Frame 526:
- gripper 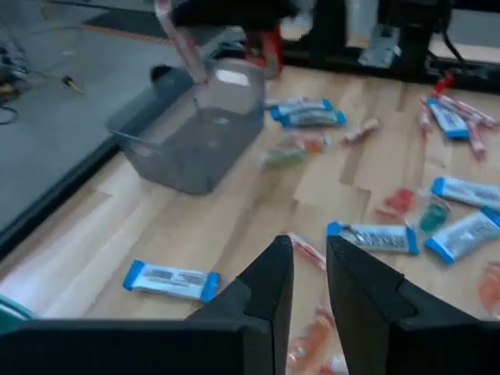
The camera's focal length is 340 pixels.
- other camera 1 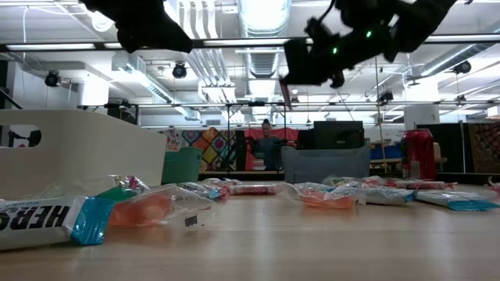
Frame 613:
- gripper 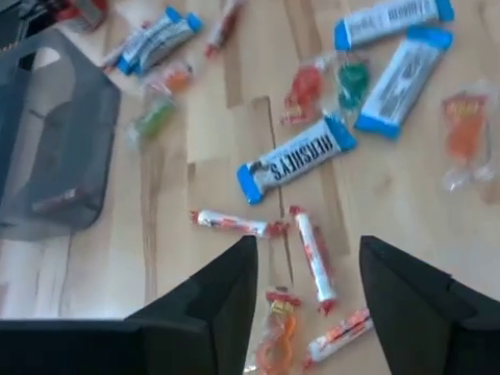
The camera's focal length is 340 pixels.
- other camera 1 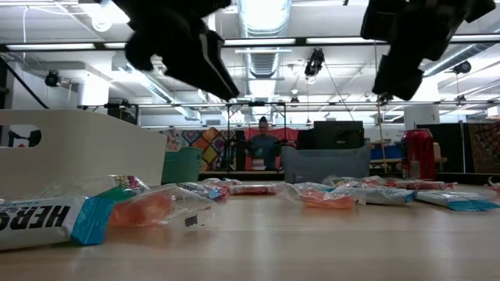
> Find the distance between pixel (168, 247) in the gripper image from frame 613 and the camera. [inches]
Looks like 11.6 inches.
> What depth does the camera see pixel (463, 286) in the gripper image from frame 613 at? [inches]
2.6 inches.
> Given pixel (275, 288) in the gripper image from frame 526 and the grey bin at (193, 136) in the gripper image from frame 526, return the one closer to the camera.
The nearer one is pixel (275, 288) in the gripper image from frame 526.
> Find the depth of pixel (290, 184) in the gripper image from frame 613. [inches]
Somewhere near 10.3 inches.
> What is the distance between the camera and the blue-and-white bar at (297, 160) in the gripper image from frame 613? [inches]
Somewhere near 10.1 inches.
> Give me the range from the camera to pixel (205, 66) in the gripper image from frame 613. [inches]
Somewhere near 14.0 inches.
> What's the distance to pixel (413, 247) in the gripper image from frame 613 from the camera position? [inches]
Roughly 8.1 inches from the viewpoint.
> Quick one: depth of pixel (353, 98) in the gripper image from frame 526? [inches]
About 21.7 inches from the camera.
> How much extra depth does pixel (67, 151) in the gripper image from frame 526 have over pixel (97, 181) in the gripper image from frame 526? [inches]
That's about 62.1 inches.
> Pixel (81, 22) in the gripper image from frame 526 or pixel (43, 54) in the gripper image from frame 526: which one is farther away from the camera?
Pixel (81, 22) in the gripper image from frame 526 is farther.
